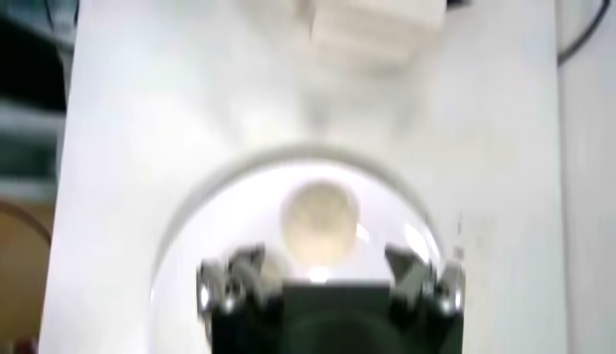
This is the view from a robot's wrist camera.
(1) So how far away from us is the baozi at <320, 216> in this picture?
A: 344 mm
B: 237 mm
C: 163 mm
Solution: A
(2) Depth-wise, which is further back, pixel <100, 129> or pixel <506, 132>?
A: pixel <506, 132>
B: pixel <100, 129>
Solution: A
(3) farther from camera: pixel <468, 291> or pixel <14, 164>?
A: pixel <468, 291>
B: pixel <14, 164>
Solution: B
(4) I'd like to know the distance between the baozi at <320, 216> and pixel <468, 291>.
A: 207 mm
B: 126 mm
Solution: A
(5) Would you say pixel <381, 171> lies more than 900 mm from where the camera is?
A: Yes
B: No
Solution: B
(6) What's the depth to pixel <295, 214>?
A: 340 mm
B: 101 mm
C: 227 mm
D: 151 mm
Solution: A
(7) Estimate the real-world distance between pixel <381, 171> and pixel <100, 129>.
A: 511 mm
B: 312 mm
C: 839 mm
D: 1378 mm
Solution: B
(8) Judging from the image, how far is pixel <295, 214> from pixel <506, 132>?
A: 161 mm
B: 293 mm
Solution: B
